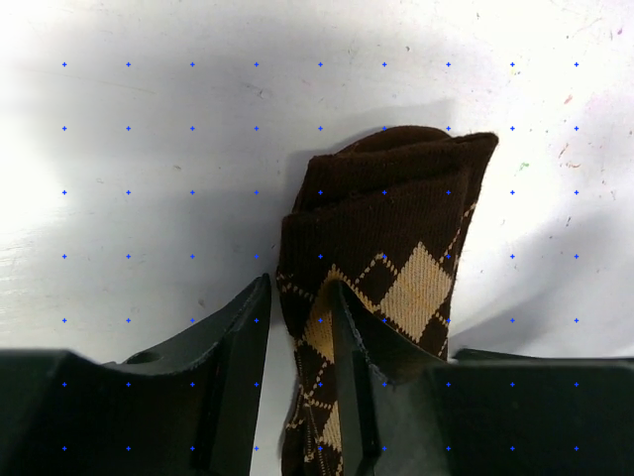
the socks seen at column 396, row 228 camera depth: 15.0 cm
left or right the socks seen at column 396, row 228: right
